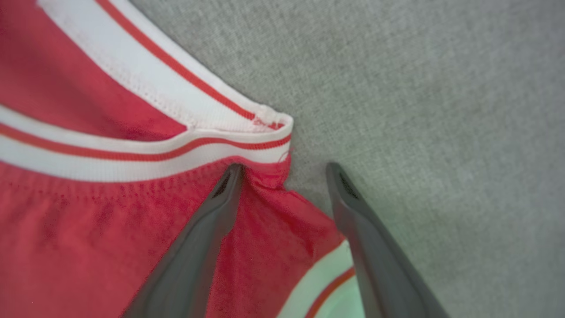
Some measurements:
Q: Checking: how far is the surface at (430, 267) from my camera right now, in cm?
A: 9.7 centimetres.
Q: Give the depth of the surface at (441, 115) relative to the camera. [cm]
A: Estimated at 7.4 centimetres.
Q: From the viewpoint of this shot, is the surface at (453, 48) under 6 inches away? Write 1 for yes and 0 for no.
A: 1
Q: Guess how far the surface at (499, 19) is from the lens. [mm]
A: 66 millimetres or so.
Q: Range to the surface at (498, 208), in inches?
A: That's 3.6 inches.
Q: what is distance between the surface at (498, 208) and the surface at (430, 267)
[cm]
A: About 3.9 centimetres apart.
